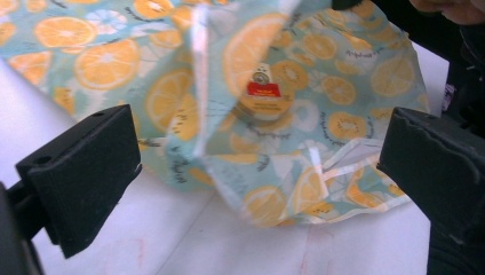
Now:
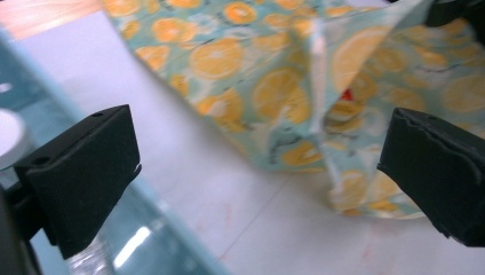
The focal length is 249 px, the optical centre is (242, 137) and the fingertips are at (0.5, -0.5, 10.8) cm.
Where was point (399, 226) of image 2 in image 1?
[336, 227]
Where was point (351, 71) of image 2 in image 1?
[247, 70]
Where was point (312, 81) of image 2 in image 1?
[197, 87]
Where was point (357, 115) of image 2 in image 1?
[287, 110]
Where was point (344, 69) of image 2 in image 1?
[239, 67]
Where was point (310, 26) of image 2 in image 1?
[192, 17]
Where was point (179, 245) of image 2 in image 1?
out of view
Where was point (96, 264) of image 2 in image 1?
out of view
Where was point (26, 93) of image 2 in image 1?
out of view
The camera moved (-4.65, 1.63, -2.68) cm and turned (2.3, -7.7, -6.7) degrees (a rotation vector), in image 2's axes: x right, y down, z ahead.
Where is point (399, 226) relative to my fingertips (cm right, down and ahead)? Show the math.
Same point in image 1: (336, 227)
Lens distortion: small
With the camera's turn undone = (336, 227) rotated by (-2.3, 7.7, 6.7) degrees = (365, 258)
Disparity in x = 365 − 399 = -34 px
Pixels from centre = 365 − 242 = 123 px
Depth = (focal length × move right − pixels from centre × move ahead) / disparity = (249 × (-4.65) − 123 × (-2.68)) / (-34) = (-1157.85 − (-329.64)) / (-34) = -828.21 / (-34) = 24.4 cm
Right of the camera ≈ 15.6 cm
Down from the camera ≈ 8.8 cm
Offset = (right, down, depth) − fingertips = (15.6, 8.8, 24.4) − (0.5, -0.5, 10.8) = (15.1, 9.3, 13.6) cm
Between the fingers? no
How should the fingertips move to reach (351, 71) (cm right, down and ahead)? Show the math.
Same point in image 1: (247, 70)
Lens distortion: small
With the camera's turn undone = (247, 70) rotated by (-2.3, 7.7, 6.7) degrees = (288, 83)
Disparity in x = 288 − 351 = -63 px
Pixels from centre = 288 − 242 = 46 px
Depth = (focal length × move right − pixels from centre × move ahead) / disparity = (249 × (-4.65) − 46 × (-2.68)) / (-63) = (-1157.85 − (-123.28)) / (-63) = -1034.57 / (-63) = 16.4 cm
Right of the camera = (x − centre x) × depth / focal length = (351 − 242) × 16.4 / 249 = 7.2 cm
Down from the camera = (y − centre y) × depth / focal length = (71 − 137) × 16.4 / 249 = -4.3 cm
Offset = (right, down, depth) − fingertips = (7.2, -4.3, 16.4) − (0.5, -0.5, 10.8) = (6.7, -3.8, 5.6) cm
Between the fingers? no
